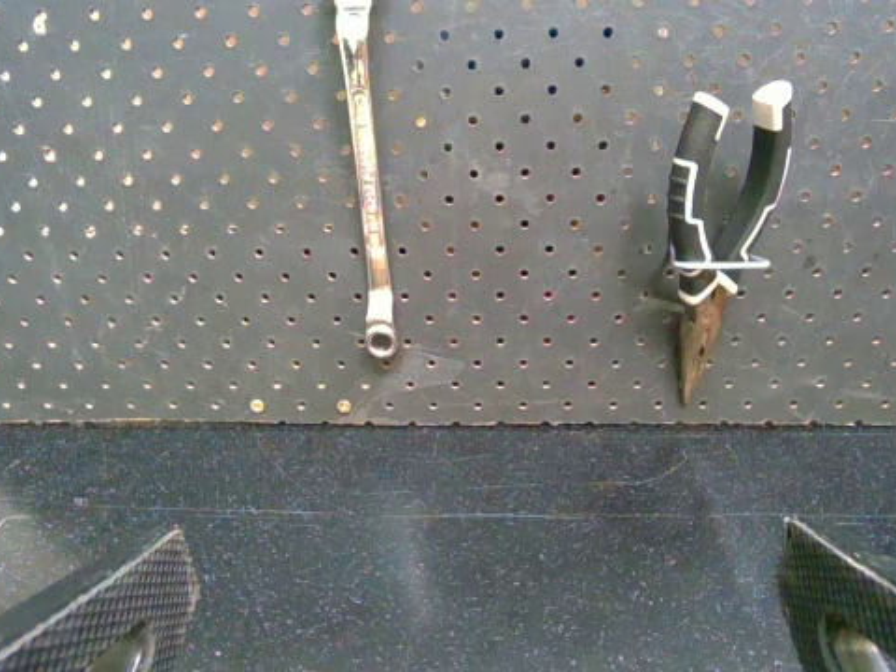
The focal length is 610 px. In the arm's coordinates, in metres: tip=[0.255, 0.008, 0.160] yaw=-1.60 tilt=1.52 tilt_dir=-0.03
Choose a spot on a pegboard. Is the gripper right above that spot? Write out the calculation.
Pegboard: pixel (109, 206)
Spot straight below the gripper: below the image
Gap right in the image ≈ -0.210 m
Gap up in the image ≈ 0.238 m
Image right, in the arm's axes = (cos(yaw), sin(yaw)) = (cos(-1.60), sin(-1.60)) = (-0.029, -1.000)
Image up, in the arm's axes = (-sin(yaw), cos(yaw)) = (1.000, -0.029)
Move = gap right × image right + gap up × image up = -0.210 × (-0.029, -1.000) + 0.238 × (1.000, -0.029) = (0.244, 0.203) m
Target = tip + move = (0.255, 0.008) + (0.244, 0.203) = (0.499, 0.211) m
Length of the move = √(0.244² + 0.203²) = 0.317 m
Lined up (within 0.02 m)? 0.317 ≥ 0.02, so no
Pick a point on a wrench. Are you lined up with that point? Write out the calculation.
Wrench: pixel (361, 168)
Spot straight below the gripper: below the image
Gap right in the image ≈ -0.070 m
Gap up in the image ≈ 0.237 m
Image right, in the arm's axes = (cos(yaw), sin(yaw)) = (cos(-1.60), sin(-1.60)) = (-0.029, -1.000)
Image up, in the arm's axes = (-sin(yaw), cos(yaw)) = (1.000, -0.029)
Move = gap right × image right + gap up × image up = -0.070 × (-0.029, -1.000) + 0.237 × (1.000, -0.029) = (0.239, 0.063) m
Target = tip + move = (0.255, 0.008) + (0.239, 0.063) = (0.494, 0.071) m
Length of the move = √(0.239² + 0.063²) = 0.247 m
Lined up (within 0.02 m)? 0.247 ≥ 0.02, so no
